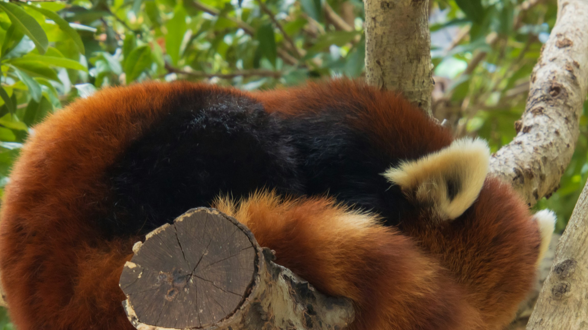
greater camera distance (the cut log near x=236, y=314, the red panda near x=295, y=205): the red panda
